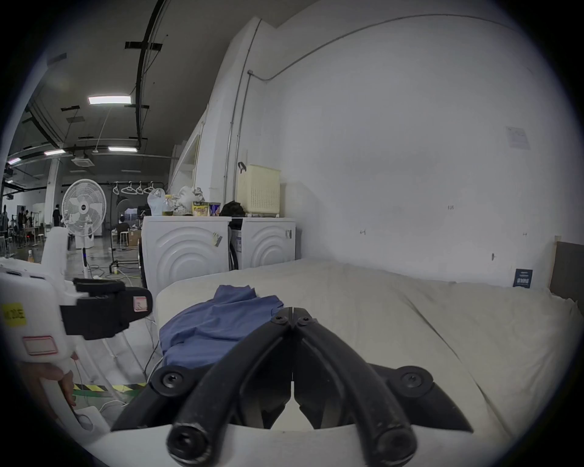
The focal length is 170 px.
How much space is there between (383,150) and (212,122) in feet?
7.239

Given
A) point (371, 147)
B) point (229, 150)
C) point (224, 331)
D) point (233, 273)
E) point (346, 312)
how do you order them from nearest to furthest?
point (224, 331) < point (346, 312) < point (233, 273) < point (371, 147) < point (229, 150)

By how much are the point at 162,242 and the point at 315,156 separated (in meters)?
1.447

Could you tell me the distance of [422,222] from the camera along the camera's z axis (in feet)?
3.013

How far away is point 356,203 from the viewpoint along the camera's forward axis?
127.7 cm

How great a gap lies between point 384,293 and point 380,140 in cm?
109.6

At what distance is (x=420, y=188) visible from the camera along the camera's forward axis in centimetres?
91.7

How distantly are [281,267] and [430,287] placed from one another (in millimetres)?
900

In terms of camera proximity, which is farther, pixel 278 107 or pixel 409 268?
pixel 278 107

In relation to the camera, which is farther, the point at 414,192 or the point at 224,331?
the point at 414,192

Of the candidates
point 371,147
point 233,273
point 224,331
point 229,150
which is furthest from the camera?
point 229,150

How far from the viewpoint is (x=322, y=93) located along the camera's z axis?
1.420m

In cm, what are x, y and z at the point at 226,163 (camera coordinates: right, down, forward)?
(-80.0, -85.9, 190.2)

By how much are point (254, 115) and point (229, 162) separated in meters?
0.857

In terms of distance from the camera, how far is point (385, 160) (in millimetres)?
1082

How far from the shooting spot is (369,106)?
110.5 centimetres

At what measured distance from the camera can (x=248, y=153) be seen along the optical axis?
81.98 inches

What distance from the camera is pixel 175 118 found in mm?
3711

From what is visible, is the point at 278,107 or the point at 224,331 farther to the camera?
the point at 278,107

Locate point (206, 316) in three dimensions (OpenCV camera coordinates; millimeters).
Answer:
(-279, 271, 478)

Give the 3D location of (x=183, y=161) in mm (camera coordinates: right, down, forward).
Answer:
(-2718, -1820, 3568)

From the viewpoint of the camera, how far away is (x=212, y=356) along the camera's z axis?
1.031 ft

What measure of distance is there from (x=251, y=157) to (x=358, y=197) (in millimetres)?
1542
